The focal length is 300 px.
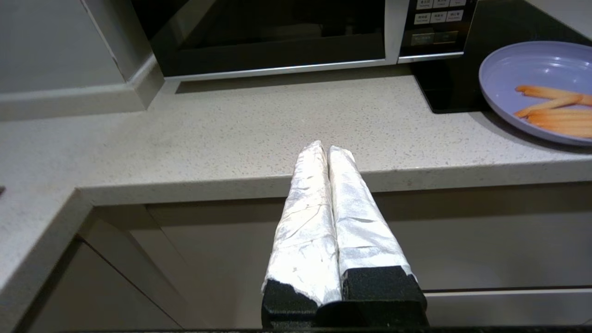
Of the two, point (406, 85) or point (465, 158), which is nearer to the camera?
point (465, 158)

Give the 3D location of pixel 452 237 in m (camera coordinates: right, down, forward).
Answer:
(0.237, 0.101, 0.462)

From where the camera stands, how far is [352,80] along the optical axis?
50.5 cm

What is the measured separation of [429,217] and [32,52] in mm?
665

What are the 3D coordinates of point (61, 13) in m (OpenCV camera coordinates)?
(-0.343, -0.229, 0.433)

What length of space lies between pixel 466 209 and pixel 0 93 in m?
0.796

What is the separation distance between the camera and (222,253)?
524mm

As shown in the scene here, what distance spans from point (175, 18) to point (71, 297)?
1.367 ft

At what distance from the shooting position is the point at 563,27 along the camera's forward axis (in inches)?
21.98

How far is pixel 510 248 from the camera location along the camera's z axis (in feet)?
1.537

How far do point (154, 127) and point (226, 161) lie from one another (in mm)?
165

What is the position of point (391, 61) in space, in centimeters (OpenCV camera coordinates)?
(14.6, -17.0, 46.9)

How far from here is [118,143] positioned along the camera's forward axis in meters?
0.459

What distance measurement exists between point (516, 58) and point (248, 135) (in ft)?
1.320

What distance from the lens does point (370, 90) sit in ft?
1.561

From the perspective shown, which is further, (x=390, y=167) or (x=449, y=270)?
(x=449, y=270)

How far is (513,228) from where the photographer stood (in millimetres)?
434

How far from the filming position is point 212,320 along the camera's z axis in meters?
0.766

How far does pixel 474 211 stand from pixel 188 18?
0.496 m

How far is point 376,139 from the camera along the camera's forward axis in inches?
15.50
